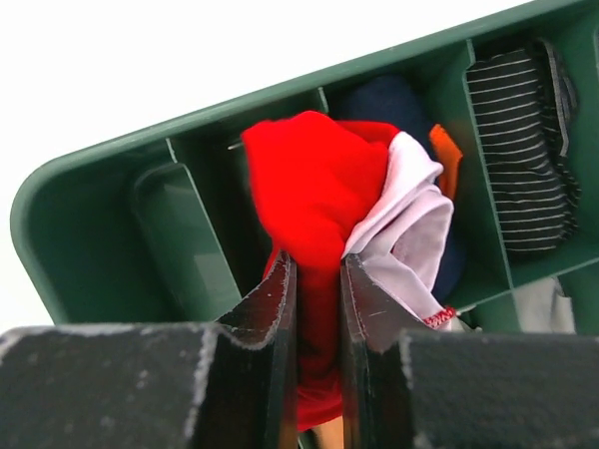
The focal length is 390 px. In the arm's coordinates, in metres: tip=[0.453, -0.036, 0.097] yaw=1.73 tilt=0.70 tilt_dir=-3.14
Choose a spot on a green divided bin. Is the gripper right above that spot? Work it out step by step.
Green divided bin: pixel (90, 229)
Spot straight below the gripper: (320, 256)
Offset right in the image ≈ -0.099 m
Offset up in the image ≈ 0.005 m
Image right, in the arm's axes = (cos(yaw), sin(yaw)) = (cos(1.73), sin(1.73)) = (-0.159, 0.987)
Image up, in the arm's axes = (-sin(yaw), cos(yaw)) = (-0.987, -0.159)
Move = offset right × image right + offset up × image up = -0.099 × (-0.159, 0.987) + 0.005 × (-0.987, -0.159) = (0.011, -0.099) m
Goal = tip + move = (0.453, -0.036) + (0.011, -0.099) = (0.464, -0.135) m
Length of the move = √(0.011² + (-0.099)²) = 0.100 m
Lined up (within 0.02 m)? 0.100 ≥ 0.02, so no
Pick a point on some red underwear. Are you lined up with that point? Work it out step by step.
Red underwear: pixel (314, 195)
Spot straight below the gripper: (320, 256)
Offset right in the image ≈ -0.004 m
Offset up in the image ≈ 0.026 m
Image right, in the arm's axes = (cos(yaw), sin(yaw)) = (cos(1.73), sin(1.73)) = (-0.159, 0.987)
Image up, in the arm's axes = (-sin(yaw), cos(yaw)) = (-0.987, -0.159)
Move = offset right × image right + offset up × image up = -0.004 × (-0.159, 0.987) + 0.026 × (-0.987, -0.159) = (-0.025, -0.008) m
Goal = tip + move = (0.453, -0.036) + (-0.025, -0.008) = (0.428, -0.044) m
Length of the move = √((-0.025)² + (-0.008)²) = 0.026 m
Lined up (within 0.02 m)? 0.026 ≥ 0.02, so no
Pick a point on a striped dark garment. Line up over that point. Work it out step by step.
Striped dark garment: pixel (524, 170)
Spot straight below the gripper: (320, 256)
Offset right in the image ≈ 0.100 m
Offset up in the image ≈ 0.029 m
Image right, in the arm's axes = (cos(yaw), sin(yaw)) = (cos(1.73), sin(1.73)) = (-0.159, 0.987)
Image up, in the arm's axes = (-sin(yaw), cos(yaw)) = (-0.987, -0.159)
Move = offset right × image right + offset up × image up = 0.100 × (-0.159, 0.987) + 0.029 × (-0.987, -0.159) = (-0.045, 0.094) m
Goal = tip + move = (0.453, -0.036) + (-0.045, 0.094) = (0.408, 0.058) m
Length of the move = √((-0.045)² + 0.094²) = 0.104 m
Already lined up (within 0.02 m)? 0.104 ≥ 0.02, so no
